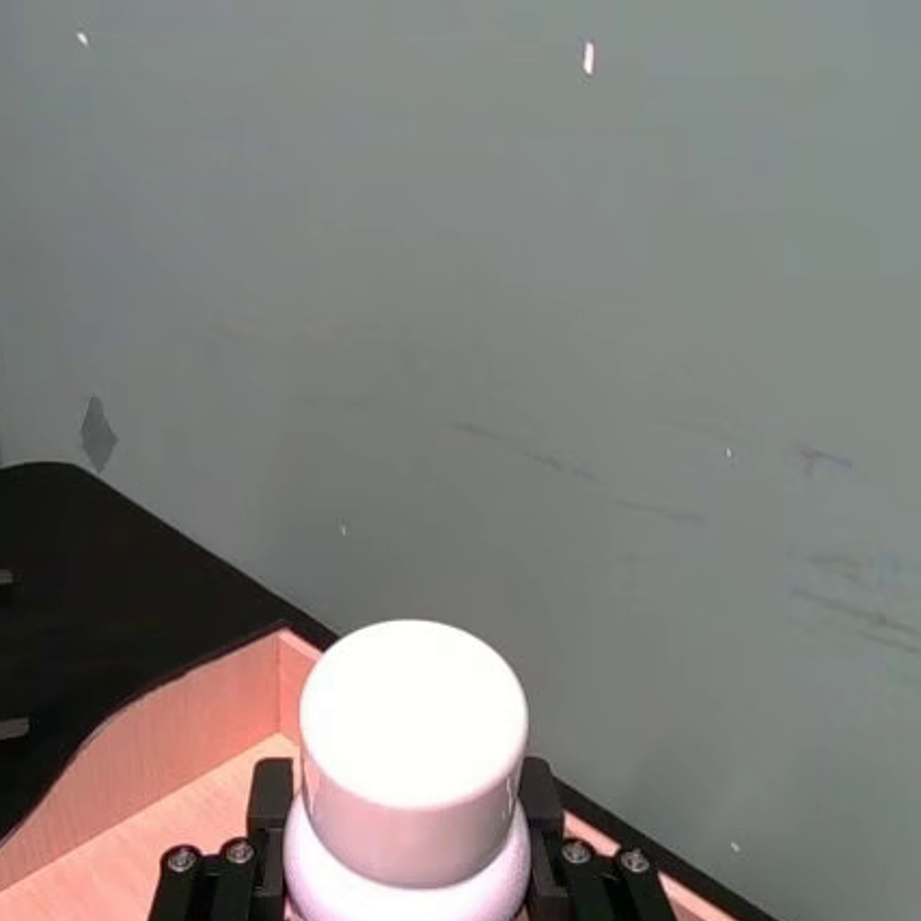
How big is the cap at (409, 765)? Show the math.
Real size ~ 4.0 cm
Opposite edges: (396, 884), (425, 621)
Size in the image = sqrt((425 - 396)**2 + (884 - 621)**2) = 265 px
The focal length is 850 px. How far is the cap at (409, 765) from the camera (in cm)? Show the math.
Distance = focal length * real size / size in the image = 850 * 4.0 / 265 = 12.8 cm
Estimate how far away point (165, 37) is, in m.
0.559
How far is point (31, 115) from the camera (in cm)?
71.9
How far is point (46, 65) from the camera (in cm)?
67.8
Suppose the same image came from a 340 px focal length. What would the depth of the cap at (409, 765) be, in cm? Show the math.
Distance = focal length * real size / size in the image = 340 * 4.0 / 265 = 5.1 cm
